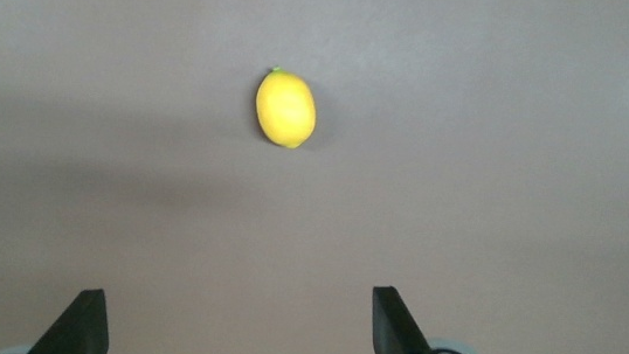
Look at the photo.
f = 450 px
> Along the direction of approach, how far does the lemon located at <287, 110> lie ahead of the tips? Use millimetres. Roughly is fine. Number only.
325
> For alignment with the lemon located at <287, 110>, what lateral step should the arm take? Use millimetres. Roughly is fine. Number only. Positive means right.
31
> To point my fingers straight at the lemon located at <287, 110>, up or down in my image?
up
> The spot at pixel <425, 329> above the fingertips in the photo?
no
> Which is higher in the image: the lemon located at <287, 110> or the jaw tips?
the lemon located at <287, 110>
